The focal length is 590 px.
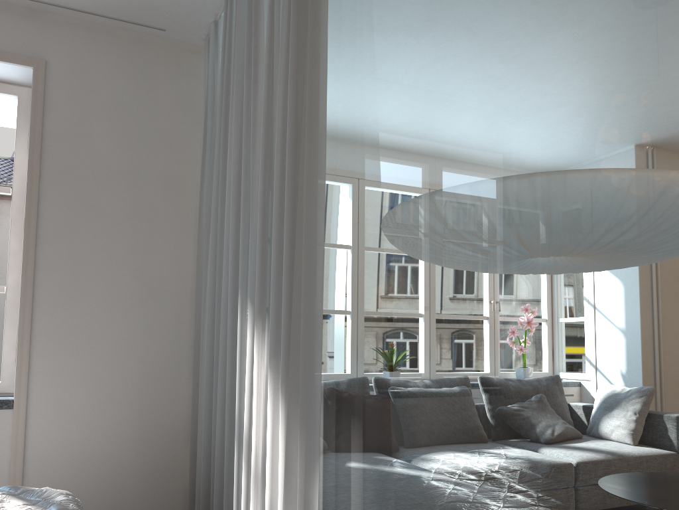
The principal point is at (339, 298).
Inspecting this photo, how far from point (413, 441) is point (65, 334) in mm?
2276

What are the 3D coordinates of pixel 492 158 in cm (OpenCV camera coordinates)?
(29, -27, 111)

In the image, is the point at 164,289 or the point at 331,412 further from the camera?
the point at 164,289

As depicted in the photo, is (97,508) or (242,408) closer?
(242,408)

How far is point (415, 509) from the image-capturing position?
51.2 inches

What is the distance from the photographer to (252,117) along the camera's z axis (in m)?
2.28

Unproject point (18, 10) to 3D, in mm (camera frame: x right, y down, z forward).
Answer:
(-1639, -1468, 2991)

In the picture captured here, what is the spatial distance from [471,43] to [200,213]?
2.16 m

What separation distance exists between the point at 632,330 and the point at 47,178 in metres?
2.96

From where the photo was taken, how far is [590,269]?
0.89m

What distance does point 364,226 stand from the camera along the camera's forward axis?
160cm

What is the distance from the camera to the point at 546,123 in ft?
3.24

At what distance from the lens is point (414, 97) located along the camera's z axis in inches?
54.6

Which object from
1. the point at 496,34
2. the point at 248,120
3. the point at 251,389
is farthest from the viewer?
the point at 248,120

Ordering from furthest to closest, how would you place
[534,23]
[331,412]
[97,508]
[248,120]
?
[97,508] → [248,120] → [331,412] → [534,23]

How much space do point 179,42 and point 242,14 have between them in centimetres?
96

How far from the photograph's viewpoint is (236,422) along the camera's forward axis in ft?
7.21

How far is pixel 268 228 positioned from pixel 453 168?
1.03 metres

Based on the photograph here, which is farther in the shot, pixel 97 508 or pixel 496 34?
pixel 97 508

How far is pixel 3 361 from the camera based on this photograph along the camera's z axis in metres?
3.05

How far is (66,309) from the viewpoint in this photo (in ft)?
9.80

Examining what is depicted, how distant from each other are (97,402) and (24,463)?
422 mm

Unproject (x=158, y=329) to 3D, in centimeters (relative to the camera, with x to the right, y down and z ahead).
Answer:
(-98, 16, 317)
